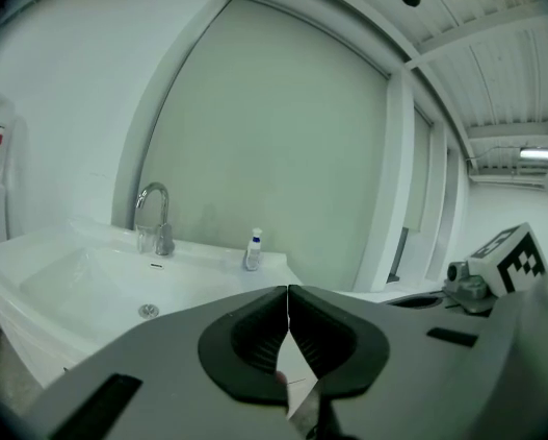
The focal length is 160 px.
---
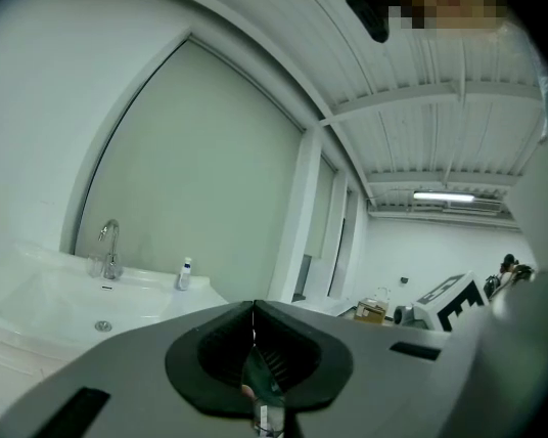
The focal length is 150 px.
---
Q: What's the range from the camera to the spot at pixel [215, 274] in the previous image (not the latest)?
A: 509mm
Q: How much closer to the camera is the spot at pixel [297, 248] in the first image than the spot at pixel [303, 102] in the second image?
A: 491mm
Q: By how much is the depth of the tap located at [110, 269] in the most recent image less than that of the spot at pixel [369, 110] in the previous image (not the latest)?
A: 491mm
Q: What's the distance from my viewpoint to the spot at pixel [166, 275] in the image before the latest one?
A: 435mm
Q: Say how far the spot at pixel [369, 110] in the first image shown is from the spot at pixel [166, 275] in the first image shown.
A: 1490mm
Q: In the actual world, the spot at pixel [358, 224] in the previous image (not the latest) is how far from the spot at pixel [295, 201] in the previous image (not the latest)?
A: 502mm
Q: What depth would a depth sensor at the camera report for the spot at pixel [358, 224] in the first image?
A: 978mm
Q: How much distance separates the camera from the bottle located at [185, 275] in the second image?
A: 600mm
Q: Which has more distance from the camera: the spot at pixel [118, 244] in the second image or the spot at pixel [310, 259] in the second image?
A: the spot at pixel [310, 259] in the second image
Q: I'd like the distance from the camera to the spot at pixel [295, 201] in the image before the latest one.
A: 821mm
